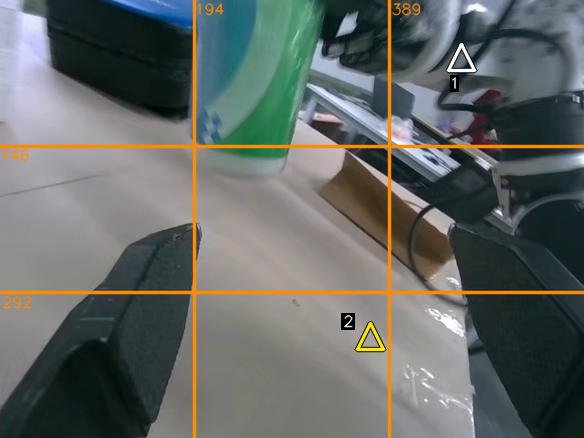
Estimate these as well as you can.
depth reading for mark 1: 24.5 cm
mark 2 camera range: 26.2 cm
